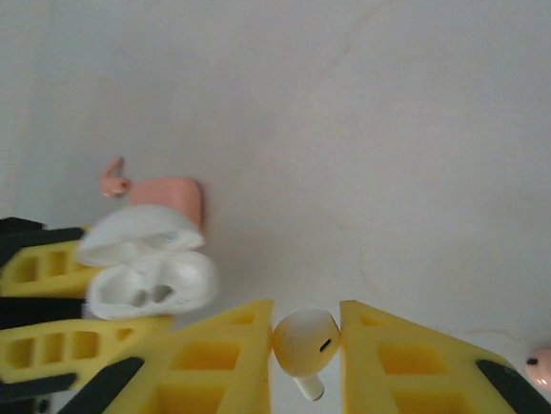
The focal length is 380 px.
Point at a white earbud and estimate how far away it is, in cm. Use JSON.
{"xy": [303, 345], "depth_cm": 8.4}
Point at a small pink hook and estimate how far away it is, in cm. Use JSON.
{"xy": [112, 181], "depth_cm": 28.3}
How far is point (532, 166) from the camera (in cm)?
16.1
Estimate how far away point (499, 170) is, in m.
0.167
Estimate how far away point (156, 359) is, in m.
0.063
